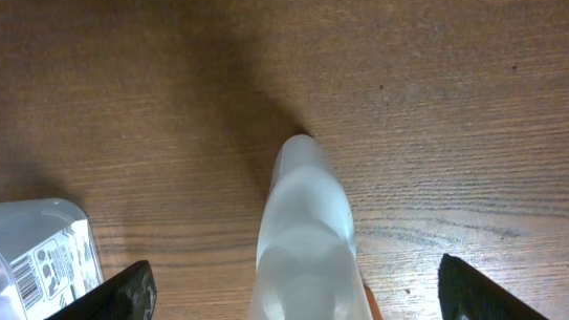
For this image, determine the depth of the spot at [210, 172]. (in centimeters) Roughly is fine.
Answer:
20 centimeters.
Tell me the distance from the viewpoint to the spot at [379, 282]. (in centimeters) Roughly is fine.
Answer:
22 centimeters.
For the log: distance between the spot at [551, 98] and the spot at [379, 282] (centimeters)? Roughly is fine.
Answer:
15 centimeters.
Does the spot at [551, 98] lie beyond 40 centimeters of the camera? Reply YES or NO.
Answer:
NO.
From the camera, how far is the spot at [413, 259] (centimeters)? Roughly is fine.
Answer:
21 centimeters.
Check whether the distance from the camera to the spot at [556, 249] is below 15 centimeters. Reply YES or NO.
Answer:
NO.
